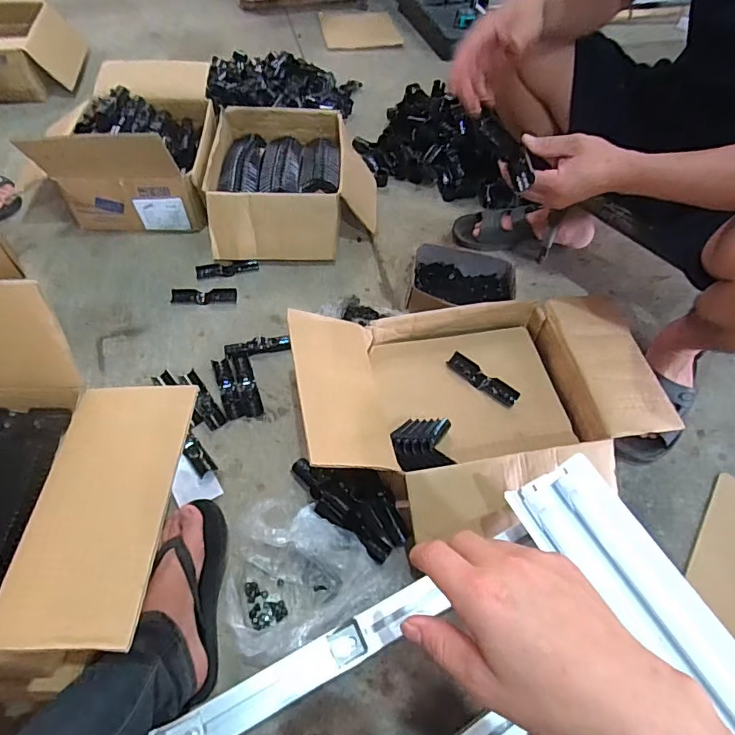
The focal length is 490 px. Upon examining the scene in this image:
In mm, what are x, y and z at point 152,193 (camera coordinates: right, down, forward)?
(-452, -366, 1025)

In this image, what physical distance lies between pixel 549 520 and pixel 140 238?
3.348 feet

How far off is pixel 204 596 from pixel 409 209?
0.967 m

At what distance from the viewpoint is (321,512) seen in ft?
2.469

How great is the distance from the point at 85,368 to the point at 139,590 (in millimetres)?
588

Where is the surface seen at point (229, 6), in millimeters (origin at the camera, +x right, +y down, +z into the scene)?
(-527, -1383, 1864)

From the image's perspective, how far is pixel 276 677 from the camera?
1.688ft

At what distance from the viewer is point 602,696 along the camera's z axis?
220mm

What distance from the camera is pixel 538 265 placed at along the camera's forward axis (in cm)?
113.2

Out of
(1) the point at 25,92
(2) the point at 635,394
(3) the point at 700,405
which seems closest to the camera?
(2) the point at 635,394

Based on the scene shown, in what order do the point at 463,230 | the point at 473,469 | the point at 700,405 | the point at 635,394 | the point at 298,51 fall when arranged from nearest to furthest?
the point at 473,469
the point at 635,394
the point at 700,405
the point at 463,230
the point at 298,51

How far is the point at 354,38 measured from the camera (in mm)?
1726

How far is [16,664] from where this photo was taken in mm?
459

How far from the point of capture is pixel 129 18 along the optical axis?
1.690m

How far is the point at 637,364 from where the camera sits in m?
0.811

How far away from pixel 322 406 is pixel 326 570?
0.234m

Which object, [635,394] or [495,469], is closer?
[495,469]

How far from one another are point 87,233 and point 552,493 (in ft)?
3.592

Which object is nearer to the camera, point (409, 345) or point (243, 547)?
point (243, 547)

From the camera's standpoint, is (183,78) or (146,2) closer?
(183,78)

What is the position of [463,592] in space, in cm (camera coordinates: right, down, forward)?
(5.1, 12.0, 26.1)

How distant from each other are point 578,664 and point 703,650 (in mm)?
382

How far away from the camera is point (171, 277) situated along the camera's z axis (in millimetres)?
1034
